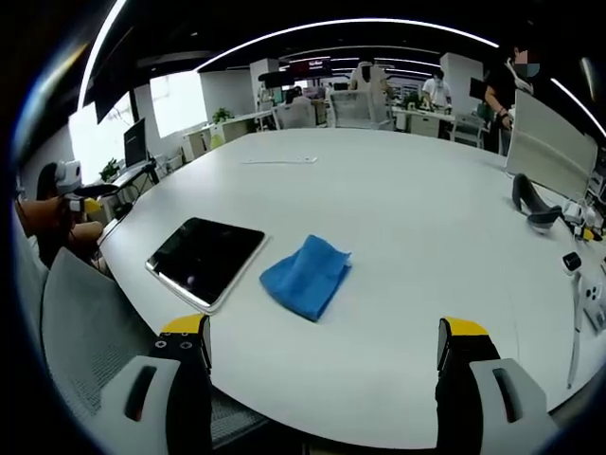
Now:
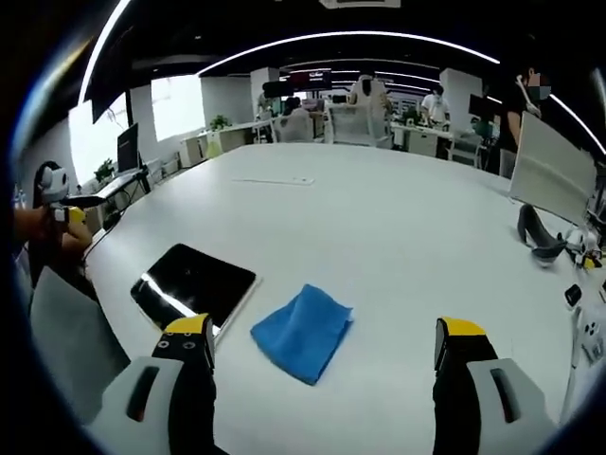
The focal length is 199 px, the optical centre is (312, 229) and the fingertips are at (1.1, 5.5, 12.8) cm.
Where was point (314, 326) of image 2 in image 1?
[316, 269]
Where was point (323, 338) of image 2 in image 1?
[324, 280]
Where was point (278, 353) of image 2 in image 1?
[283, 293]
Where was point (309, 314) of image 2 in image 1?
[312, 259]
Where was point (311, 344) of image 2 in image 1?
[313, 285]
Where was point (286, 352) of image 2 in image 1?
[290, 293]
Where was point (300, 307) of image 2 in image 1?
[304, 254]
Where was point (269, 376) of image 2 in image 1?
[274, 318]
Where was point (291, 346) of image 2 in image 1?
[295, 288]
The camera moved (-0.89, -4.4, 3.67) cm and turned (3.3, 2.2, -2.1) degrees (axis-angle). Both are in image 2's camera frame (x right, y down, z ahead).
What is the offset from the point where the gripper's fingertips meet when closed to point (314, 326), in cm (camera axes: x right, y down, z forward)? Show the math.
Same point in image 1: (316, 269)
Lens distortion: too large to triangulate
Depth ≈ 20.2 cm
Right of the camera ≈ 0.2 cm
Down from the camera ≈ 10.7 cm
From the fingertips = (right, down, depth) − fingertips = (0.2, 10.7, 20.2) − (1.1, 5.5, 12.8) = (-0.9, 5.2, 7.4) cm
Would the fingertips close on that exact spot? no
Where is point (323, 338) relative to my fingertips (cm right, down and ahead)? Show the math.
Same point in image 1: (324, 280)
Lens distortion: too large to triangulate
Depth ≈ 19.3 cm
Right of the camera ≈ 1.1 cm
Down from the camera ≈ 11.8 cm
From the fingertips = (right, down, depth) − fingertips = (1.1, 11.8, 19.3) − (1.1, 5.5, 12.8) = (0.0, 6.3, 6.5) cm
Would the fingertips close on that exact spot? no
